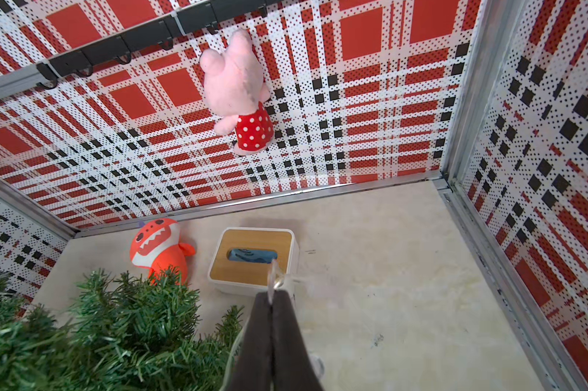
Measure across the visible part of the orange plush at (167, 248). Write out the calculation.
Actual size ~ 14.5 cm
Opposite edges: (133, 239), (190, 255)
Size in the image = sqrt((190 - 133)**2 + (255 - 239)**2) = 59 px
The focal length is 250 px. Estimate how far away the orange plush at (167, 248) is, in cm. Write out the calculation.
Distance from the camera = focal length * actual size / size in the image = 250 * 14.5 / 59 = 61.4 cm
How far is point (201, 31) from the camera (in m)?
0.44
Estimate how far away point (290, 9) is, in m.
0.41
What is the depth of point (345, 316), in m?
0.46
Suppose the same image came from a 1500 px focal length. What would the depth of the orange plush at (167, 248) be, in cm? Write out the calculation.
Distance from the camera = focal length * actual size / size in the image = 1500 * 14.5 / 59 = 368.6 cm
